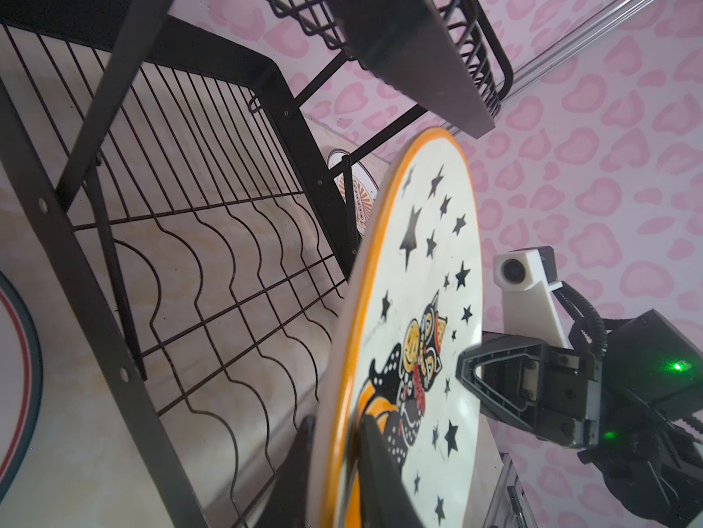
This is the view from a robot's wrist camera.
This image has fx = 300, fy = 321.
The fingertips would come level with the starred plate near (427, 283) after a forward move of 63 millimetres.
To face the starred plate near (427, 283) head-on, the arm should shift in its camera frame up.
The left/right displacement of the starred plate near (427, 283) relative to the tool tip is 46 millimetres to the right.
